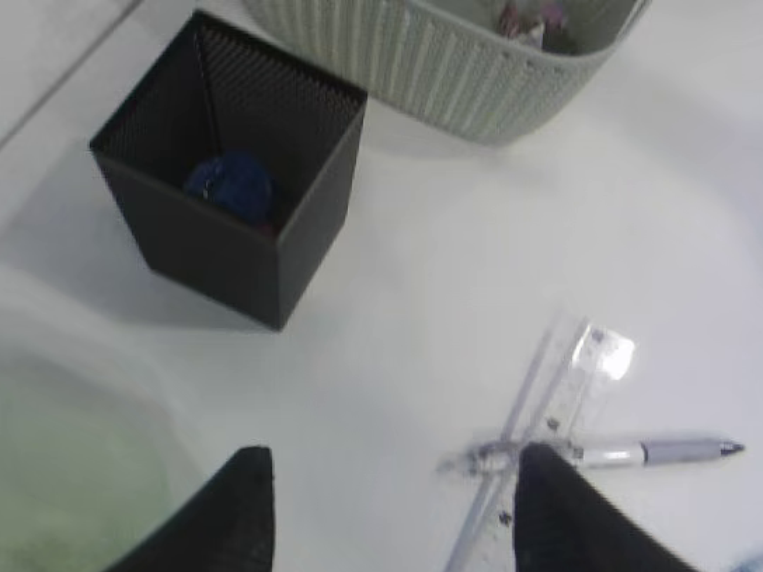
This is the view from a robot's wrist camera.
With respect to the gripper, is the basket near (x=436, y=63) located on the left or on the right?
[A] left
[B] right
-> B
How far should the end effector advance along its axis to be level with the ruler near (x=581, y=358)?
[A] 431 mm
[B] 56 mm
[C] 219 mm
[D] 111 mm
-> C
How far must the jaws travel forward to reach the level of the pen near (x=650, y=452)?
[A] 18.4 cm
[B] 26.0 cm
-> A
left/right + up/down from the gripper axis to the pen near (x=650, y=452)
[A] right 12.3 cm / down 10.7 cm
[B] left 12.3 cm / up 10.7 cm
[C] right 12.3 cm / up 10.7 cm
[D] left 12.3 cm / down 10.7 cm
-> A
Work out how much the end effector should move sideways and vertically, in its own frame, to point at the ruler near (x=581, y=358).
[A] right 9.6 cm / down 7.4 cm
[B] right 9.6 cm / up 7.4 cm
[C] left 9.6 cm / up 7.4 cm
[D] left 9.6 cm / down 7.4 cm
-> A
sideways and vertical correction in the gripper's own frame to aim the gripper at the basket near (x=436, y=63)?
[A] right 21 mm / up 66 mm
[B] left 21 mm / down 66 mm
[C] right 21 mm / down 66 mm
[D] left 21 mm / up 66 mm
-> A
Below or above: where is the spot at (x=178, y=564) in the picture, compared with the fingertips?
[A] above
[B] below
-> B
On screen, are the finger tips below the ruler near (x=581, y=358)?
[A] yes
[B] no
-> A
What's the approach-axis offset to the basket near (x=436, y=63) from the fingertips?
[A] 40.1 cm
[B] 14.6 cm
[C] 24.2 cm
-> C
